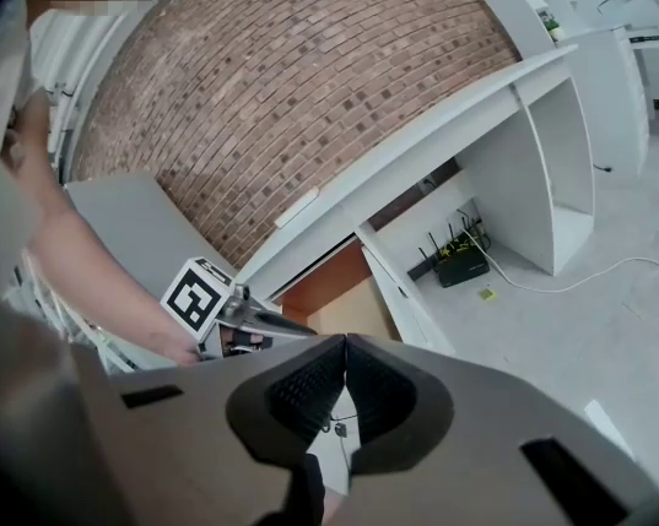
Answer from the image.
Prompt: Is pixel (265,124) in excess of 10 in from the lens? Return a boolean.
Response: true

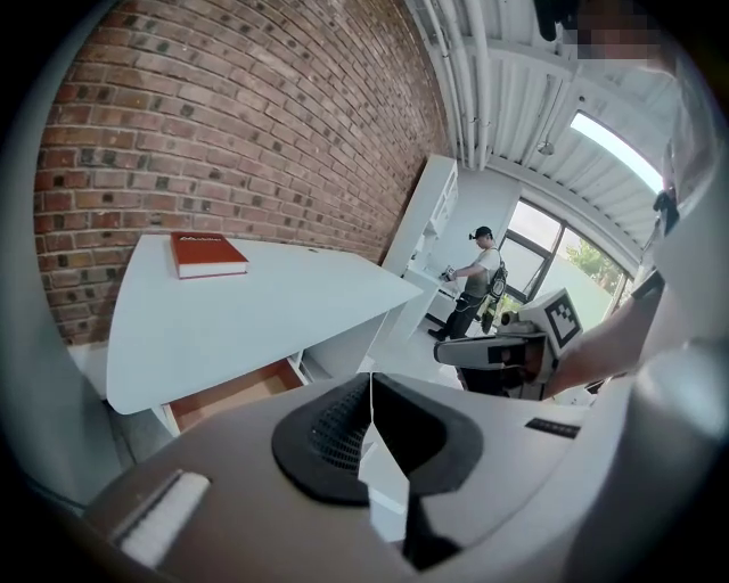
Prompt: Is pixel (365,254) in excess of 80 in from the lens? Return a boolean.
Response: false

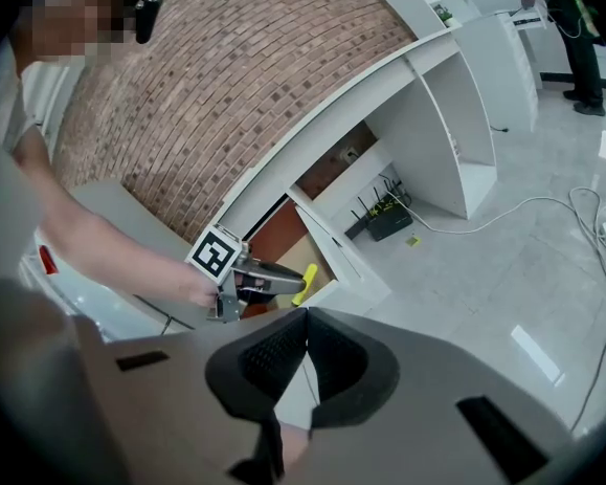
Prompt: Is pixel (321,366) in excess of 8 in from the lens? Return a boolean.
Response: false

